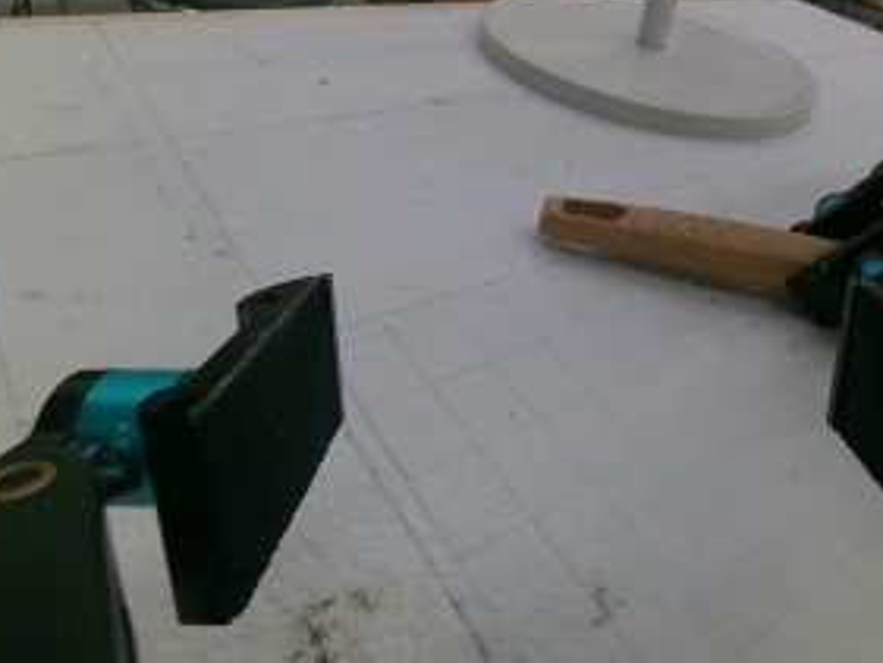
Operator: width of the handle at (730, 252)?
Robot: About 2.2 centimeters.
Operator: What would a ruler say the handle at (730, 252) is, lengthwise?
Robot: Around 9.5 centimeters, longest side.
